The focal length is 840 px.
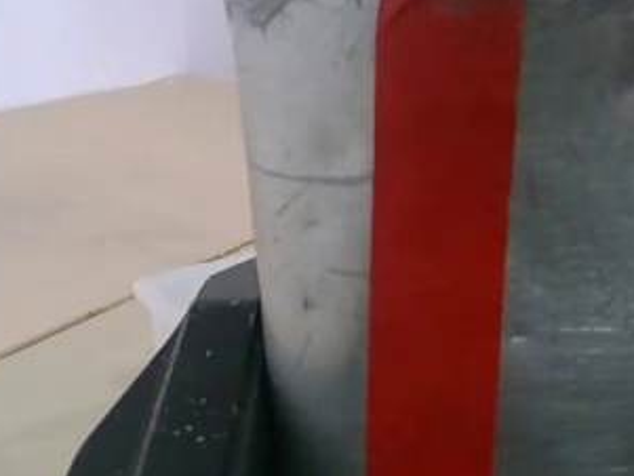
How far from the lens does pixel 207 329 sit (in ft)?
0.245

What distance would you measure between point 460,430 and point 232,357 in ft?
0.069

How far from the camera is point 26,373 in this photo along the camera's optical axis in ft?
0.981

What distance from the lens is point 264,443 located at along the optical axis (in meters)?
0.071

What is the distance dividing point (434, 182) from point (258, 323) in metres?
0.025

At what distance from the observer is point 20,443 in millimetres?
259

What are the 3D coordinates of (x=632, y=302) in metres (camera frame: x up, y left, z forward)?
(-0.005, -0.023, 0.059)

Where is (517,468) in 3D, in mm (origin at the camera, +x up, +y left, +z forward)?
(-17, -15, 61)

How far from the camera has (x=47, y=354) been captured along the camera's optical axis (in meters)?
0.312

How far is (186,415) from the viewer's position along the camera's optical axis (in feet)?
0.216

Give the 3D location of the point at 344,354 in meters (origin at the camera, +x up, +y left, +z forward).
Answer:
(-0.009, -0.002, 0.064)

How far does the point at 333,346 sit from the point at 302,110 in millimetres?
18

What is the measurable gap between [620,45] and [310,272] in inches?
1.10

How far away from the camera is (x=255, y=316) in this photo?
7.6 centimetres

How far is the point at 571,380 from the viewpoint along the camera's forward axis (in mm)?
59

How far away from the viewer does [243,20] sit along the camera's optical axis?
66mm

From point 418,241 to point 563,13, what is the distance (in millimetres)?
18
